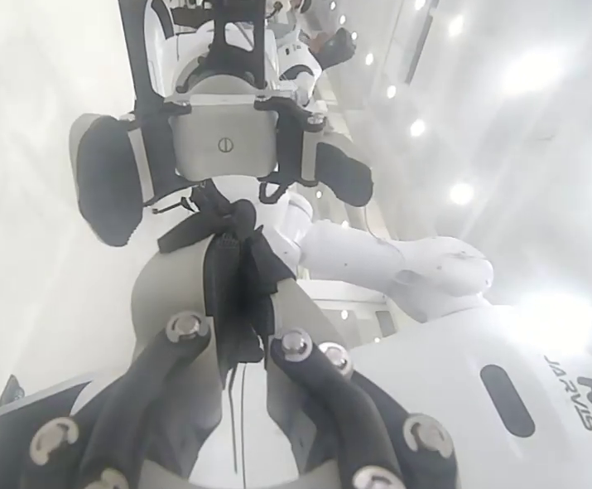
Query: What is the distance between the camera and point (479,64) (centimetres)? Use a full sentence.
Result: Point (479,64) lies at roughly 466.7 centimetres from the camera.
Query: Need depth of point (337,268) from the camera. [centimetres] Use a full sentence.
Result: Seen from the camera, point (337,268) lies at a depth of 57.0 centimetres.
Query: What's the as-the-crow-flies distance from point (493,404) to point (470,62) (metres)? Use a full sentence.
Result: Measured point to point, point (493,404) and point (470,62) are 5.303 metres apart.
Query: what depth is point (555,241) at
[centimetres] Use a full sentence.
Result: From the lens, point (555,241) is about 410.5 centimetres away.
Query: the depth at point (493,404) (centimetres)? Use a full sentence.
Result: From the viewpoint of this photo, point (493,404) is 38.6 centimetres away.
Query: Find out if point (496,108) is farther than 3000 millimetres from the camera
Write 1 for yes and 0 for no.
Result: 1
